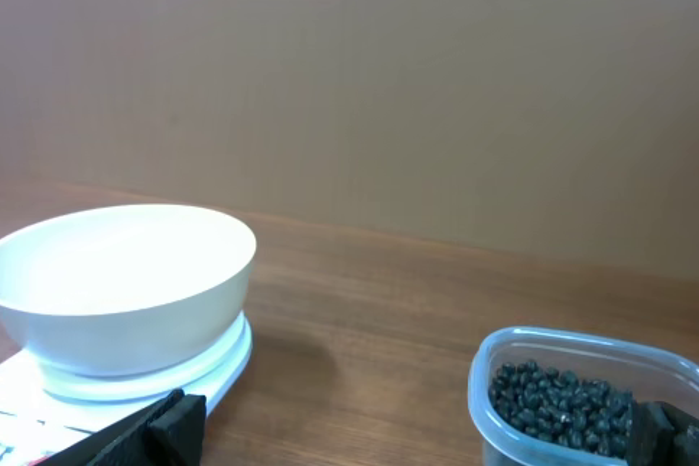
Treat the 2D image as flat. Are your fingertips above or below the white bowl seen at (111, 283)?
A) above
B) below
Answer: B
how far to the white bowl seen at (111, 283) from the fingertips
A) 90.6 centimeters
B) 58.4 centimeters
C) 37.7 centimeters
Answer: C
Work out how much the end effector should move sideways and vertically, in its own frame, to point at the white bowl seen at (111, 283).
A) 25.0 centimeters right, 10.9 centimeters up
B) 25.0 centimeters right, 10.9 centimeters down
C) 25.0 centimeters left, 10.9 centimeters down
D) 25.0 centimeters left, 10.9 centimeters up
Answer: C
